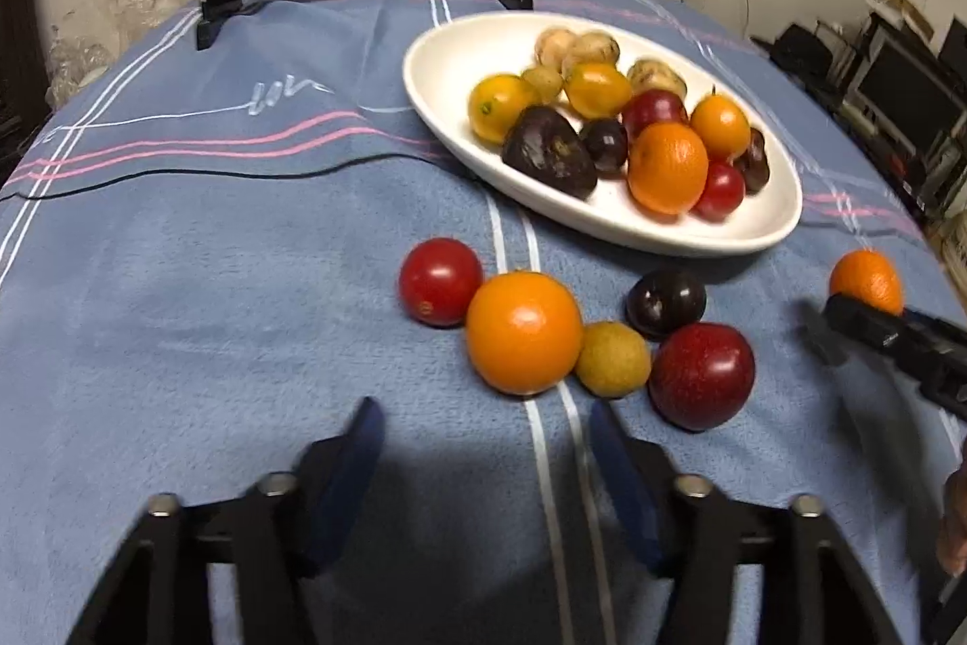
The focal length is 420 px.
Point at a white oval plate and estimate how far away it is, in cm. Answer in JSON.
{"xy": [463, 51], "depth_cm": 24.7}
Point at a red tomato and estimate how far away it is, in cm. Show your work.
Location: (441, 278)
Edge pixels: (418, 320), (458, 241)
Size in the image = sqrt((458 - 418)^2 + (320 - 241)^2) = 89 px
Actual size ≈ 3.0 cm
Distance = focal length * actual size / size in the image = 420 * 3.0 / 89 = 14.2 cm
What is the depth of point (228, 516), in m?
0.065
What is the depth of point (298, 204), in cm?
17.3
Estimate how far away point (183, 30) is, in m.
0.294
